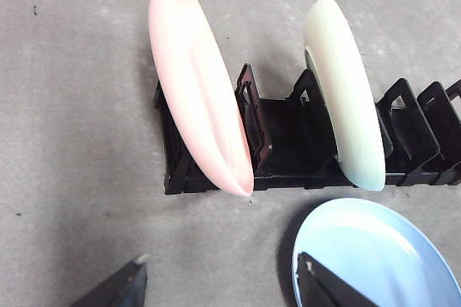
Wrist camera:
Lining up the fingers on the pale green plate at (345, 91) means moving them 10 centimetres to the right and 3 centimetres up.
The arm's lateral step to align the jaws with the rack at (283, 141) is 7 centimetres to the right.
